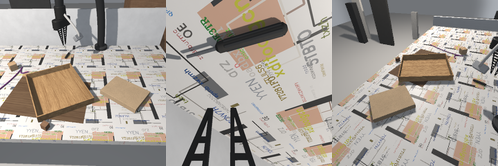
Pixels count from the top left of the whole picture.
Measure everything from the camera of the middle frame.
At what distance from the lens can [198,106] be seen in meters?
0.222

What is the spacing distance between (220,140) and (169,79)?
0.217 meters

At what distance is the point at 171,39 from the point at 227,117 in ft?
0.524

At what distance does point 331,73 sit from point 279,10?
114mm

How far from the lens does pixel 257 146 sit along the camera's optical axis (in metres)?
0.356

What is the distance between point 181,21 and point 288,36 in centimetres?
10.5

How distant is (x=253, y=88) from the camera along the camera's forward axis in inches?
7.99

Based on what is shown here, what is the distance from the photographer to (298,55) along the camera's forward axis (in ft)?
0.561

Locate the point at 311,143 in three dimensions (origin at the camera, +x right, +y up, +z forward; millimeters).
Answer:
(150, -146, 368)

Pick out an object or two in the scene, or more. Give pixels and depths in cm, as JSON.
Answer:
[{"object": "screwdriver", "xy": [246, 39], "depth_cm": 13.5}]

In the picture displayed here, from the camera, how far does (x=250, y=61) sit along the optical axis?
0.557 feet

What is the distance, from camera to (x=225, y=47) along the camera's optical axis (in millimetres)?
138

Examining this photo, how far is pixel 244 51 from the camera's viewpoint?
0.520ft

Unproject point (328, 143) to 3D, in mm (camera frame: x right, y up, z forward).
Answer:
(192, -148, 377)

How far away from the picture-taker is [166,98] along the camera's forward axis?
199 millimetres
